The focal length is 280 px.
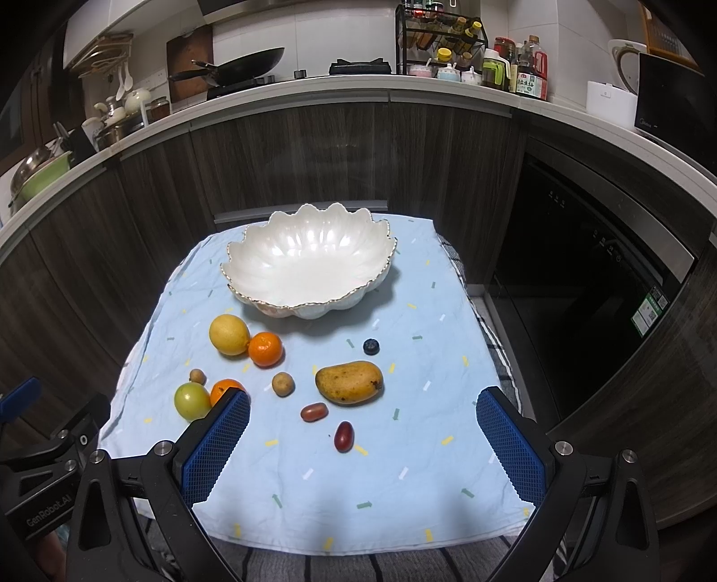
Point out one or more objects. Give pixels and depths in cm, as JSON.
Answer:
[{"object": "mango", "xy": [350, 382], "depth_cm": 29.0}, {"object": "lemon", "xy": [230, 335], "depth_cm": 32.7}, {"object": "blueberry", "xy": [371, 346], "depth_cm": 35.1}, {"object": "white scalloped bowl", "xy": [309, 268], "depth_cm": 47.9}, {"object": "blue cloth", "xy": [403, 483], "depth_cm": 23.5}]

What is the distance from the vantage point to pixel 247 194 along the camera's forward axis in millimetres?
755

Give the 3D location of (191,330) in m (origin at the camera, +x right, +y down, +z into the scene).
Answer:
(-0.277, 0.034, 0.384)

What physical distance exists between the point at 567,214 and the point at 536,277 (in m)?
0.231

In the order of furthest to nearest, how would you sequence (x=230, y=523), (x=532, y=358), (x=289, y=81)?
(x=532, y=358)
(x=289, y=81)
(x=230, y=523)

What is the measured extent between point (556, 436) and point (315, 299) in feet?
2.270

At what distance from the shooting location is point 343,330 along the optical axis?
38.3cm

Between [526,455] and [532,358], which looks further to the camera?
[532,358]

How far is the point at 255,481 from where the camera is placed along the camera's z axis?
0.235 metres

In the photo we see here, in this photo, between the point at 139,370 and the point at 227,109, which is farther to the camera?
the point at 227,109

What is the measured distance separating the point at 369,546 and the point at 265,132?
0.881m

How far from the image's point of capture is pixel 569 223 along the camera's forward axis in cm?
48.0

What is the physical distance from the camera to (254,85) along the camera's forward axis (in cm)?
64.5

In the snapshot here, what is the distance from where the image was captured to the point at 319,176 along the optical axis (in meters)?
0.730

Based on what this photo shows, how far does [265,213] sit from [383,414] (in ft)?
2.429

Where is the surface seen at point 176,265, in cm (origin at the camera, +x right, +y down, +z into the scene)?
(-76.2, -18.1, 93.7)

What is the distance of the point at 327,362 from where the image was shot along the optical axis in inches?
13.69

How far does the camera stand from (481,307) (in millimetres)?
1003
